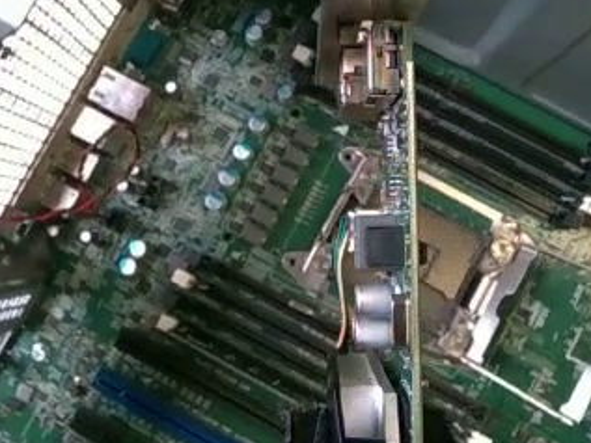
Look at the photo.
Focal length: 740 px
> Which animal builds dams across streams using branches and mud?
The beaver.
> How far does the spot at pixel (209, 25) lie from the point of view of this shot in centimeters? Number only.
35.2
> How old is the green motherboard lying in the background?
Can't tell from the photo.
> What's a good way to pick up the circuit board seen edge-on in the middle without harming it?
Hold it gently by its edges, avoiding the components and contacts, and discharge any static first.
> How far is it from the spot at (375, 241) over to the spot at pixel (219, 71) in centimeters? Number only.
23.5
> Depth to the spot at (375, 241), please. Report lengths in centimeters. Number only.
13.4
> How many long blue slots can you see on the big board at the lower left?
There is one long blue slot there.
